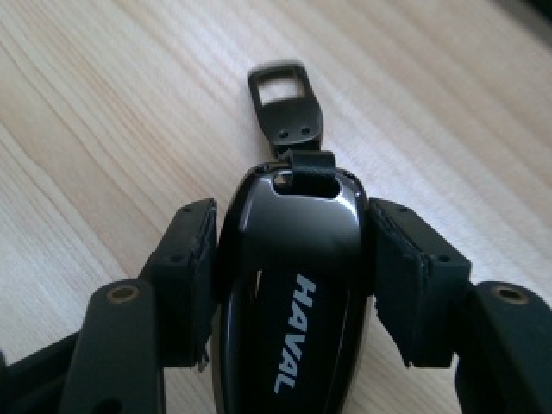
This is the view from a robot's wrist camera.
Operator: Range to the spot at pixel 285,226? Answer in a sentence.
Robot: The spot at pixel 285,226 is at a depth of 80 millimetres.
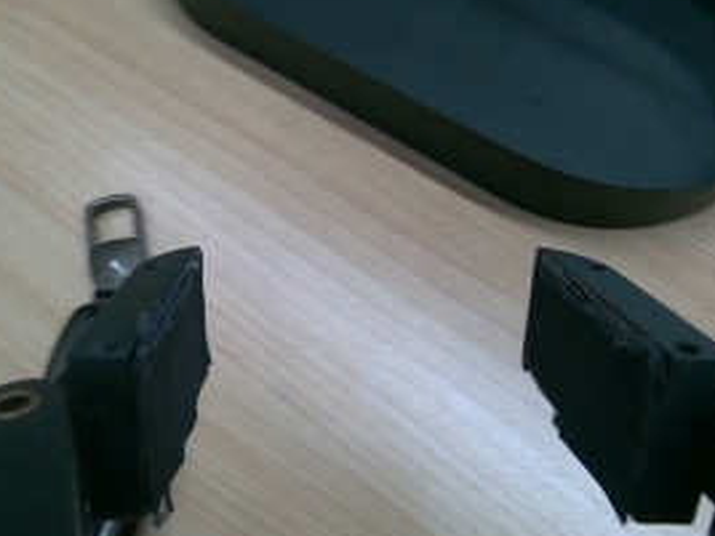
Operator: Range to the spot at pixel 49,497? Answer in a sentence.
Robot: The spot at pixel 49,497 is at a depth of 51 millimetres.
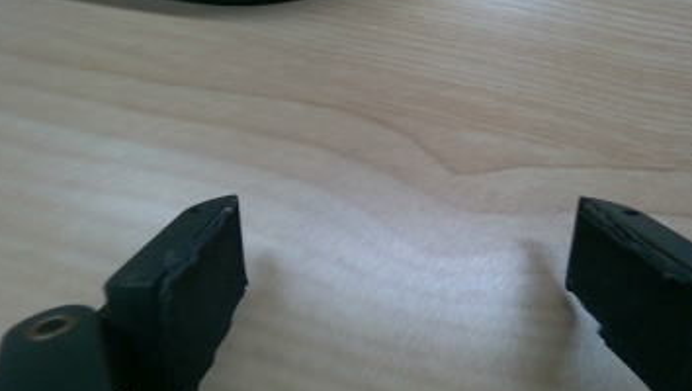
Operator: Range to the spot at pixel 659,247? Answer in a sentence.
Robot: The spot at pixel 659,247 is at a depth of 65 millimetres.
